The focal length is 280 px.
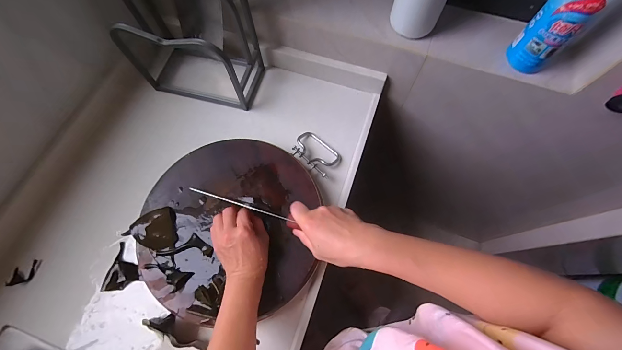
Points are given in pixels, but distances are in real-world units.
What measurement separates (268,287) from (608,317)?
0.373m

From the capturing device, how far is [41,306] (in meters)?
0.459

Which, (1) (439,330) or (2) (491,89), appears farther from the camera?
(2) (491,89)

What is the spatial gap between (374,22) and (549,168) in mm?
558

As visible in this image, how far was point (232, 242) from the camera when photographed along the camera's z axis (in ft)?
1.278

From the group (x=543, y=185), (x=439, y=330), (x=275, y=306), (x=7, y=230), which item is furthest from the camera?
(x=543, y=185)

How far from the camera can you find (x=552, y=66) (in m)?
0.535

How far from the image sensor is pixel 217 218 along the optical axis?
1.372ft

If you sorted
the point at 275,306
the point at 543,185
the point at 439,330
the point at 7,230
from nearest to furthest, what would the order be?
the point at 439,330
the point at 275,306
the point at 7,230
the point at 543,185

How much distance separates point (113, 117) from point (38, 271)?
30.9 cm

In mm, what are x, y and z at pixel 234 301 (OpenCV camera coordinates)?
(-98, 162, 356)

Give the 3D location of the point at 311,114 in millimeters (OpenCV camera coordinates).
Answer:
(2, -130, 601)

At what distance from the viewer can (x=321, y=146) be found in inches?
22.00

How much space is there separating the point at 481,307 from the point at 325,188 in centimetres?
30.3

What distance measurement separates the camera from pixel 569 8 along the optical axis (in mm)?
373

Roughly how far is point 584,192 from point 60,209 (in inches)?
44.94

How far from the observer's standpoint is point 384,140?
2.449 ft

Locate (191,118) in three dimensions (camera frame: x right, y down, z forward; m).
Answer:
(-0.266, -0.127, 0.619)

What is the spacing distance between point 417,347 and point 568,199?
2.400 feet

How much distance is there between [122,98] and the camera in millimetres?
592

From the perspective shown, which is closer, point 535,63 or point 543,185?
point 535,63

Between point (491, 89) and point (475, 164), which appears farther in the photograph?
point (475, 164)

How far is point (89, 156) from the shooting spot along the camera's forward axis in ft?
1.792
